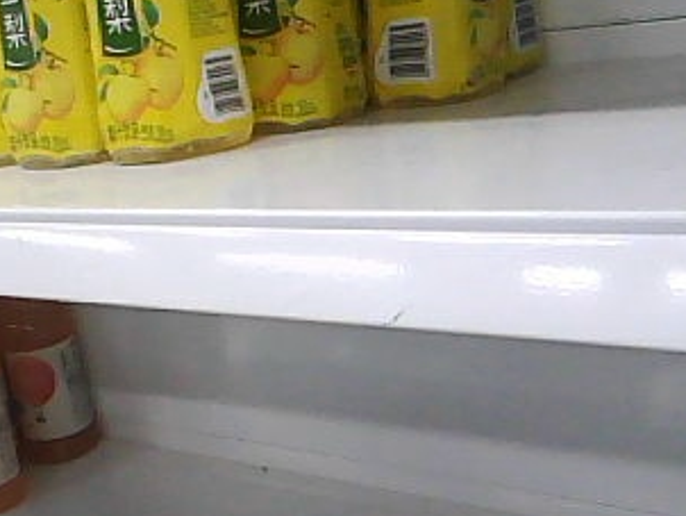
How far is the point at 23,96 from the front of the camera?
1.736ft

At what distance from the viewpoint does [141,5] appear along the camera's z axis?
1.579 feet

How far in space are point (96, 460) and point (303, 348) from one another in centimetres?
24.4

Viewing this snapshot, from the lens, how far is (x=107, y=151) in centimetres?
53.4

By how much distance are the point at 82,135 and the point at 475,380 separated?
0.336 meters

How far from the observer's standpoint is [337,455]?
83.2 centimetres

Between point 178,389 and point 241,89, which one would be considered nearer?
point 241,89

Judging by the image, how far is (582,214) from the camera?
0.998 feet

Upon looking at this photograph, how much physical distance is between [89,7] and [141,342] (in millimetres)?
460

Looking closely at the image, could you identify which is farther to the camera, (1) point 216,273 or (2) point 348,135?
(2) point 348,135

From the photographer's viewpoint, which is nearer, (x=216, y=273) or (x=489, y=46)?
(x=216, y=273)

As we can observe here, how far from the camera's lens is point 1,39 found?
533 millimetres

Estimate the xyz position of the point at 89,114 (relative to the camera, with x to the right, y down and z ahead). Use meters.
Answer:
(-0.119, -0.067, 0.523)

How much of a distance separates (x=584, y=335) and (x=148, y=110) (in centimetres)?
25.9

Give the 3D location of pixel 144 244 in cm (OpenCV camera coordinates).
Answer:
(-6.9, -0.5, 38.7)

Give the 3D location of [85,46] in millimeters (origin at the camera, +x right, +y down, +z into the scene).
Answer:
(-119, -98, 519)

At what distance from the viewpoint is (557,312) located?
0.300 metres

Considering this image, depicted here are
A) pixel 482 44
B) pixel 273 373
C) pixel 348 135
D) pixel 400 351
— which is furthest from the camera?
pixel 273 373

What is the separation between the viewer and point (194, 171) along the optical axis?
469 millimetres

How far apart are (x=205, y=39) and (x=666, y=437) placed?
376 millimetres

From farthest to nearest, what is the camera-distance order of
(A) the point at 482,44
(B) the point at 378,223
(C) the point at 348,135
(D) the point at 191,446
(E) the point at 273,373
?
(D) the point at 191,446 → (E) the point at 273,373 → (A) the point at 482,44 → (C) the point at 348,135 → (B) the point at 378,223

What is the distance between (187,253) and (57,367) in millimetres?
582

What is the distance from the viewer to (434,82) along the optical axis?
0.561m
